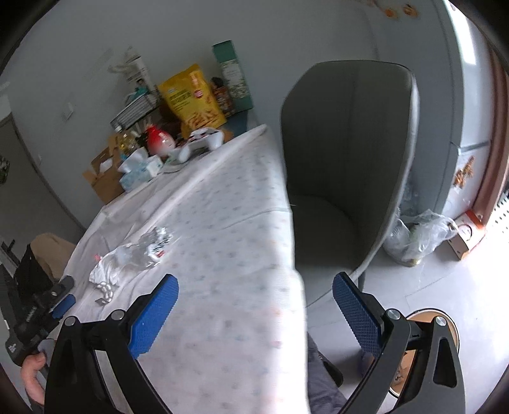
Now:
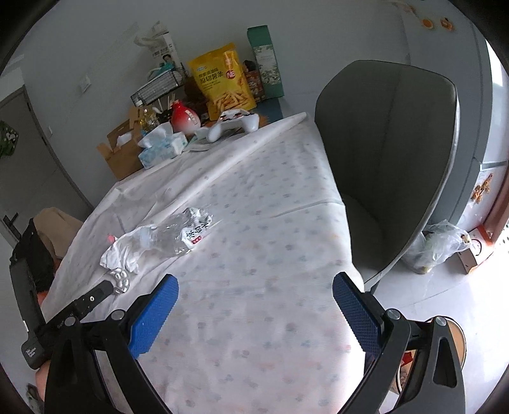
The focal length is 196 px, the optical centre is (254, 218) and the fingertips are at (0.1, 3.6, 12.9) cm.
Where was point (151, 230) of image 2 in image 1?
[126, 248]
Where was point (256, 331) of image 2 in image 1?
[202, 328]
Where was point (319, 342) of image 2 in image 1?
[250, 337]
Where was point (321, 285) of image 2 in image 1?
[255, 286]
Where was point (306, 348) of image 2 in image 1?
[240, 342]
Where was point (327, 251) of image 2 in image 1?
[263, 256]
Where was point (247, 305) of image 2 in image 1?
[196, 306]
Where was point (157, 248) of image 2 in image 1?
[132, 263]
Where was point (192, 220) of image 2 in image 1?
[157, 237]
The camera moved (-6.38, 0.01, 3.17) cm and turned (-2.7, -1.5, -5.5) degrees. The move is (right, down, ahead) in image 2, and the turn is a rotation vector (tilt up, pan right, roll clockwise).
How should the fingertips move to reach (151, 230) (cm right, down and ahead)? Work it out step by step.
In image 1: (126, 248)
Lens distortion: too large to triangulate
Depth by eye ≈ 23.4 cm
Right of the camera ≈ -13.7 cm
Down from the camera ≈ 1.6 cm
Offset = (right, down, depth) - fingertips = (-13.7, 1.6, 23.4) - (0.1, 3.6, 12.9) = (-13.8, -2.0, 10.5) cm
Between the fingers? no
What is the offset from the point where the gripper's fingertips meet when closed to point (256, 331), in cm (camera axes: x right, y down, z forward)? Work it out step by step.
In image 1: (202, 328)
Lens distortion: too large to triangulate
Depth by eye ≈ 15.6 cm
Right of the camera ≈ 0.2 cm
Down from the camera ≈ 10.2 cm
Offset = (right, down, depth) - fingertips = (0.2, 10.2, 15.6) - (0.1, 3.6, 12.9) = (0.1, 6.6, 2.7) cm
Between the fingers? no
